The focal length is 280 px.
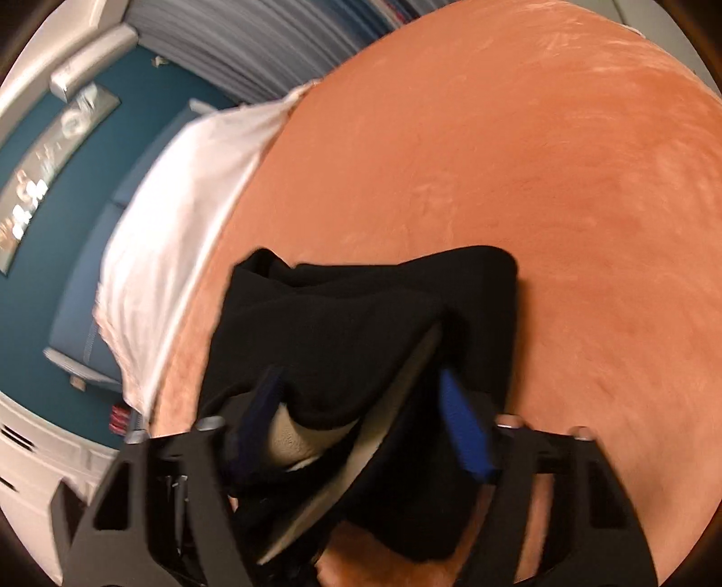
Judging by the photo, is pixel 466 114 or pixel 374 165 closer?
pixel 466 114

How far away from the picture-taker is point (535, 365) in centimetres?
12.2

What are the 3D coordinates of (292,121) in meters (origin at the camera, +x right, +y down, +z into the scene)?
(-0.293, -0.728, 0.991)

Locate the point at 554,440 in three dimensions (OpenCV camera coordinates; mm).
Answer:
(67, 51, 70)

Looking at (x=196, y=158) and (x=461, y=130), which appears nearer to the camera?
(x=461, y=130)

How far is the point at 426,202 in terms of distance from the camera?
237mm

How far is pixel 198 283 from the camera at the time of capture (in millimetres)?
747

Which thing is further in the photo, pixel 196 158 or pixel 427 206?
pixel 196 158

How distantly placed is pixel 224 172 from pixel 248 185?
12.8 centimetres

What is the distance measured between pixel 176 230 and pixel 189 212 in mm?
79

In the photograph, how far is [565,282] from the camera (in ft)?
0.415

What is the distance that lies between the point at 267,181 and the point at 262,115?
0.663m

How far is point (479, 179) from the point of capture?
0.203 m

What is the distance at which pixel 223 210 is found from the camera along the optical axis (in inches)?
33.92

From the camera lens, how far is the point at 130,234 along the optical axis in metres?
0.799

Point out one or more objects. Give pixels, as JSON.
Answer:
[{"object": "pants", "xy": [361, 316]}]

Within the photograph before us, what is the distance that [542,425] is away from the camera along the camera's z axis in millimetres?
105

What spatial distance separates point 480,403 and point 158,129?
2.317 m
